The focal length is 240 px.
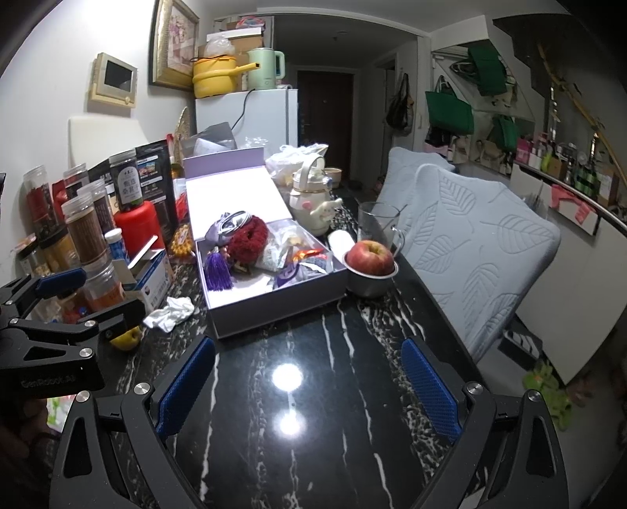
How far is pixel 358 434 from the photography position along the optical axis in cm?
21.4

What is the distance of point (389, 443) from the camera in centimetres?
20.2

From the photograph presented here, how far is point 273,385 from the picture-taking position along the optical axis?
268 mm

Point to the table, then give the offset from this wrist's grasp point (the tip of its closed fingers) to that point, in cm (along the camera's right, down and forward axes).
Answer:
[313, 431], offset (0.4, 14.3, 9.0)

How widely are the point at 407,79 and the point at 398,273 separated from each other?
2308 millimetres

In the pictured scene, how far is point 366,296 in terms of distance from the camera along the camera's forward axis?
0.40m

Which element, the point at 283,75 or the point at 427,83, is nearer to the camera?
the point at 283,75

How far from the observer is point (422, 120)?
158.9 centimetres

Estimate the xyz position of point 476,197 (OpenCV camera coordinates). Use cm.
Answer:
(41.6, -17.2, 47.5)

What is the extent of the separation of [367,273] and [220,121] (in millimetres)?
1073

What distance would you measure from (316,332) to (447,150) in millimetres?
2005

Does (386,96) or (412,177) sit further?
(386,96)

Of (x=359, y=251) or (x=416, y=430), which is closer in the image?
(x=416, y=430)

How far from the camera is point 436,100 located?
137.1 centimetres

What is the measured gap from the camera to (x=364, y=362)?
0.30 metres

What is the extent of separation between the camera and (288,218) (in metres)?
0.54

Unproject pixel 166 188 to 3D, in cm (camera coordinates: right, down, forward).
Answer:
(-34.0, -18.8, 48.3)

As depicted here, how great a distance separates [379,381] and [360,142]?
387.8 centimetres
